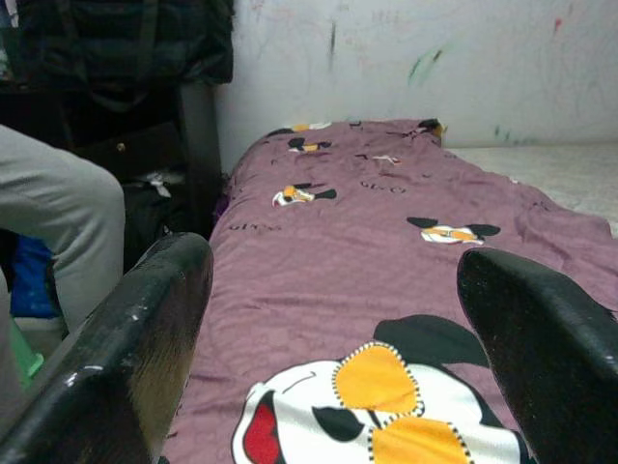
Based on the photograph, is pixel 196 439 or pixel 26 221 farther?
pixel 26 221

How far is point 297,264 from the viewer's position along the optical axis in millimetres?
543

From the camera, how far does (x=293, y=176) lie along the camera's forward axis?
950 mm

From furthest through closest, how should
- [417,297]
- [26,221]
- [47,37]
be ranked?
[47,37], [26,221], [417,297]

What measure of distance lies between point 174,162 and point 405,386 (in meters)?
0.878

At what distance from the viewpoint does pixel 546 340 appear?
0.068m

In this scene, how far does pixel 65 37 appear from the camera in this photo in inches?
34.80

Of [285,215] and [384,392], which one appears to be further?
[285,215]

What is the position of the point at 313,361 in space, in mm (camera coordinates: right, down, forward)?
(2, 117, 357)

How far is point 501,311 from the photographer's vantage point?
0.083 metres

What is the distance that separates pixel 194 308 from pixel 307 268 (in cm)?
44.7

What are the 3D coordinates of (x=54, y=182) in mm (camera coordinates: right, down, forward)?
(-439, -85, 672)

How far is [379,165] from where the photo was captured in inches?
39.51

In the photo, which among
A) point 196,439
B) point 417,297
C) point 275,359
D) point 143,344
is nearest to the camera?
point 143,344

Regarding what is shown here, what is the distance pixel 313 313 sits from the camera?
1.403 feet

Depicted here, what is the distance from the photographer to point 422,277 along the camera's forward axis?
0.492 m

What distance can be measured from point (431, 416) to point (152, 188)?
3.042 feet

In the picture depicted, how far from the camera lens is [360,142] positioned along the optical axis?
3.993 ft

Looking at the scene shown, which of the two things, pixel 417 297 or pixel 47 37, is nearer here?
pixel 417 297

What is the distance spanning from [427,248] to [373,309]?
7.17 inches

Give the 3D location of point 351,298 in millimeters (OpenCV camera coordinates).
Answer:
(47, 77, 454)

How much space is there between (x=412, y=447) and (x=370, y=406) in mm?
45

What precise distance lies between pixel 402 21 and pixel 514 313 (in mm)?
1405
